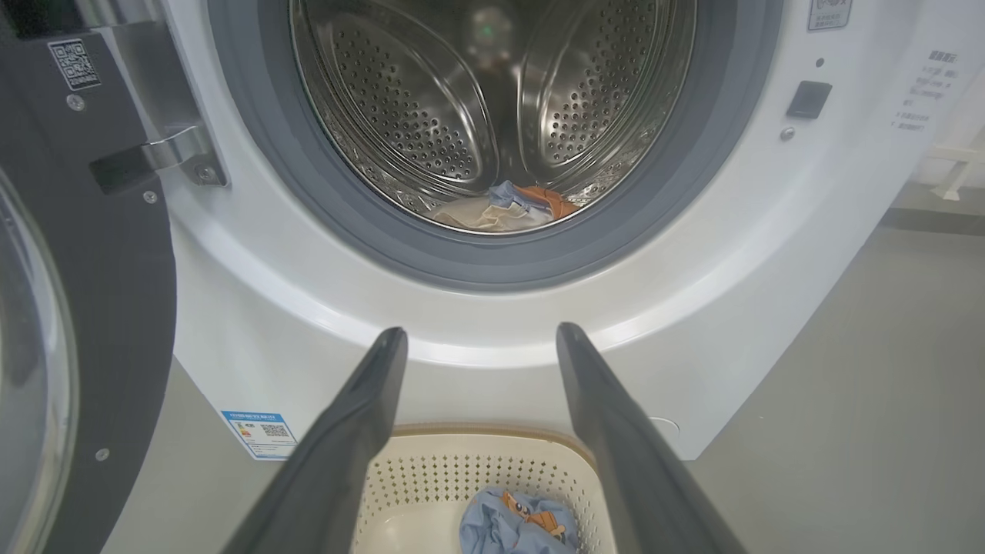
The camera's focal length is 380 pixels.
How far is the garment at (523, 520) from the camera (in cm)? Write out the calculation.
Real size: about 11.8 cm
Endpoints: (462, 520), (575, 520)
Size in the image = 575 - 462 = 113 px
Depth = focal length * real size / size in the image = 380 * 11.8 / 113 = 39.7 cm
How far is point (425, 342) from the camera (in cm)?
36.7
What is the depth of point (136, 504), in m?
0.439
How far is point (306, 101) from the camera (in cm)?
28.9
